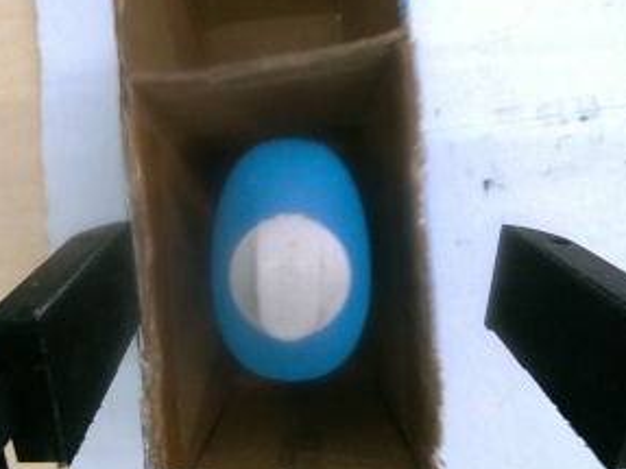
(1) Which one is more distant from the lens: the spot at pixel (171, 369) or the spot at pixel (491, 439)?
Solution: The spot at pixel (491, 439).
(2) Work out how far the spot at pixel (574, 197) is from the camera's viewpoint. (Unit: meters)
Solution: 0.324 meters.
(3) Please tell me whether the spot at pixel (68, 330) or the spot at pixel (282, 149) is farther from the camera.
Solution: The spot at pixel (282, 149).
